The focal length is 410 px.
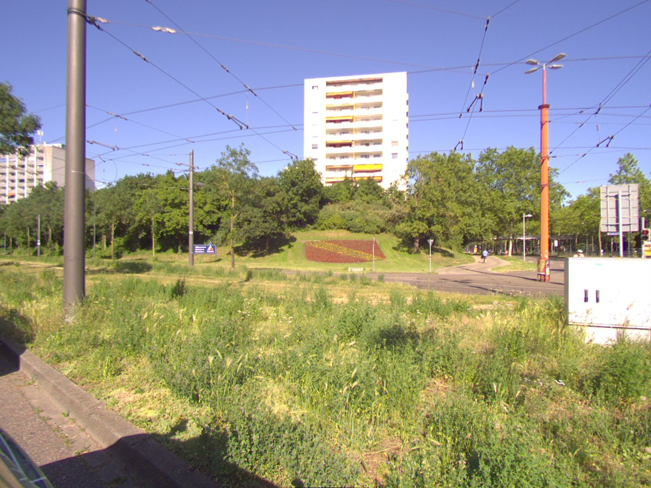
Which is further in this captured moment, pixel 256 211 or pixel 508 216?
pixel 508 216

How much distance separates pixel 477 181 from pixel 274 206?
44.6m

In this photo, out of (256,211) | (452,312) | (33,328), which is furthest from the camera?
(256,211)

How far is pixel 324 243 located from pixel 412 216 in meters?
11.4

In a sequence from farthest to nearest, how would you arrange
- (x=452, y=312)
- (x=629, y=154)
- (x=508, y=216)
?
(x=508, y=216) > (x=629, y=154) > (x=452, y=312)

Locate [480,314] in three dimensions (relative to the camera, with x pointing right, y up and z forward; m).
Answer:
(3.42, -1.53, 8.96)

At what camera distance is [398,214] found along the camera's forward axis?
5506 cm

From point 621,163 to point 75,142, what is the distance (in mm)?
65179

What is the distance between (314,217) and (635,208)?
34.1 meters

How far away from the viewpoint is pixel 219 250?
53412 mm

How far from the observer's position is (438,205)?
46.2 meters

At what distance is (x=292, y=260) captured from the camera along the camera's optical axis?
4542 cm

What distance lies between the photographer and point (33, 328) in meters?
6.51

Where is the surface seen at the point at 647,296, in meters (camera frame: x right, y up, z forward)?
(4.97, -0.79, 6.24)

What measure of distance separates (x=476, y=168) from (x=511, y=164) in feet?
19.1

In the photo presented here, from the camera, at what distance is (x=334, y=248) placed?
1893 inches

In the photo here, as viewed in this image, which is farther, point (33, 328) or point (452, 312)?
point (452, 312)

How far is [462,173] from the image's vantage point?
76.6 m

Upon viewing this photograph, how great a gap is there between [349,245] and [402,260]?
7062 mm

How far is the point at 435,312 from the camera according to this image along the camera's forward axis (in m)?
8.83

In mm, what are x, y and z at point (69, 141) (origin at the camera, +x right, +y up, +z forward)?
(-4424, 1722, 7022)

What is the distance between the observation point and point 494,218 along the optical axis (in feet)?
228

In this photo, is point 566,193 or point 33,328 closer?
point 33,328
